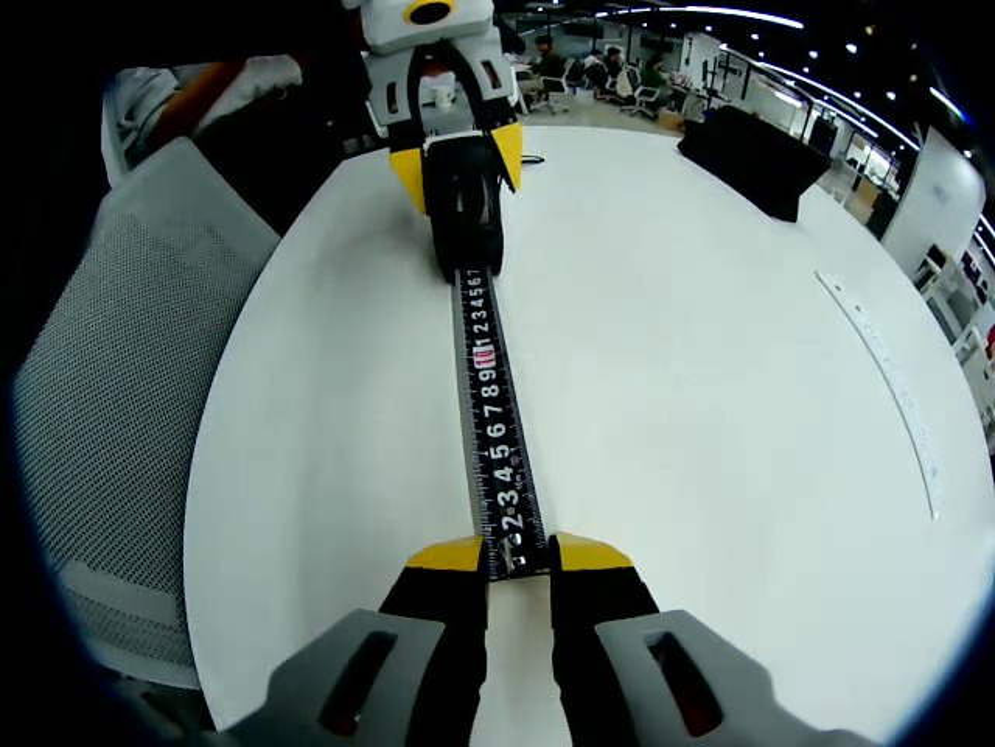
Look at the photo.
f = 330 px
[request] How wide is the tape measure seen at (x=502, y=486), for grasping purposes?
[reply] 2.5 cm
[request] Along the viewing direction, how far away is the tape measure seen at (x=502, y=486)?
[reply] 12.7 cm
